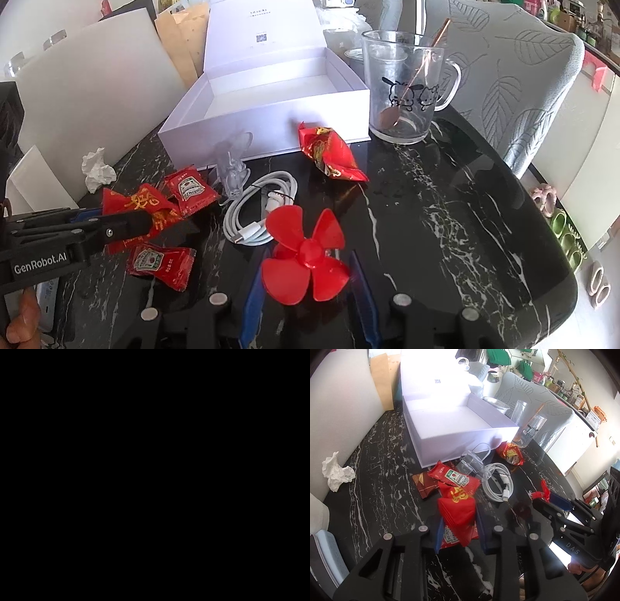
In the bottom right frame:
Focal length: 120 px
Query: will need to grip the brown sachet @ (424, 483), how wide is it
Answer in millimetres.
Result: That'd be about 29 mm.
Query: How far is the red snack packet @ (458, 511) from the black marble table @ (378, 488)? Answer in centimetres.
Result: approx 13.9 cm
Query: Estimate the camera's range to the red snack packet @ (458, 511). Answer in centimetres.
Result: The red snack packet @ (458, 511) sits about 9.6 cm away.
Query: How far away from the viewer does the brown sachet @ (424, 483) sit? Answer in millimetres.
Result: 167 mm.
